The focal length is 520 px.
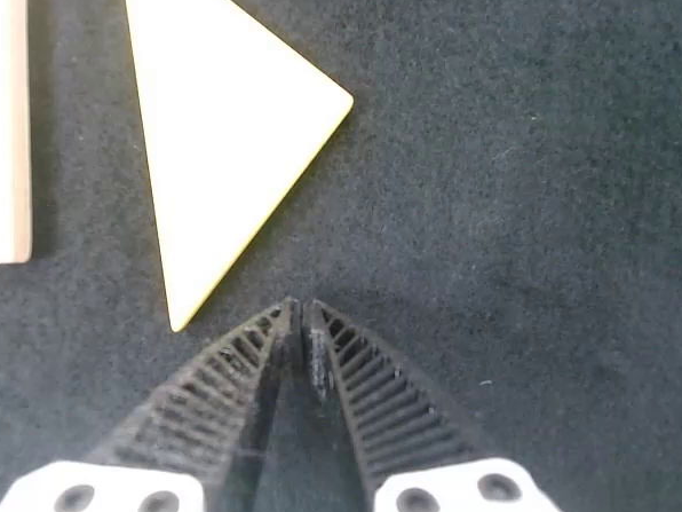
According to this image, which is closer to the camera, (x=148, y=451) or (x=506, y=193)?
(x=148, y=451)

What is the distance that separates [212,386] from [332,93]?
0.297ft

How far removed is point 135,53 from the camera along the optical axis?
14.7 centimetres

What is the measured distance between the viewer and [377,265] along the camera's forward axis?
0.155 metres

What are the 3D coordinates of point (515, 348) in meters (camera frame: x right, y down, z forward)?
(0.052, 0.028, 0.158)

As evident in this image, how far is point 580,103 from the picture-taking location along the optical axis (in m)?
0.157

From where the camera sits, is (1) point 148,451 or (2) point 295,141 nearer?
(1) point 148,451

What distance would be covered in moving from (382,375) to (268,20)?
107 millimetres

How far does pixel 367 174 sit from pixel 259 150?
3.3cm

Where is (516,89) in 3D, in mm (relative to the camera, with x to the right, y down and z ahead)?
(52, -49, 155)

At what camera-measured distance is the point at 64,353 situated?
0.152m

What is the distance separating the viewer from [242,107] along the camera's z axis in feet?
0.486

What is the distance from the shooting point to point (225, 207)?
0.150m

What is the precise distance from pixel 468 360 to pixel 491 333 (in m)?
0.010

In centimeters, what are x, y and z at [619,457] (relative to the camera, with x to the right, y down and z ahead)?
(8.5, 6.2, 16.2)

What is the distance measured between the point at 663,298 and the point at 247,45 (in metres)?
0.145

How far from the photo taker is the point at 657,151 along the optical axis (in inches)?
6.26

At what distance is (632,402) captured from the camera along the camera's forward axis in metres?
0.161

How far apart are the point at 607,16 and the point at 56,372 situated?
0.195 meters

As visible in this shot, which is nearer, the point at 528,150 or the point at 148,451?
the point at 148,451

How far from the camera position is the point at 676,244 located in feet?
0.525
